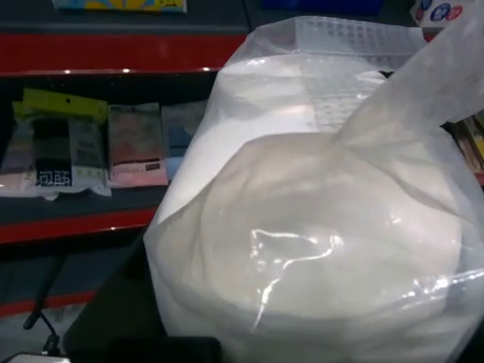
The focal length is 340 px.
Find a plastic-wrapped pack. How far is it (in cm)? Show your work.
Position in the image: (138, 169)
Opposite edges: (110, 146), (164, 144)
Size in the image = sqrt((164 - 110)**2 + (146 - 144)**2) = 54 px
Actual size ~ 11.2 cm
Depth = focal length * actual size / size in the image = 340 * 11.2 / 54 = 70.5 cm
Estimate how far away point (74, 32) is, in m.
0.343
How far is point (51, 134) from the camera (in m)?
0.683
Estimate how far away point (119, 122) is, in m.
0.753
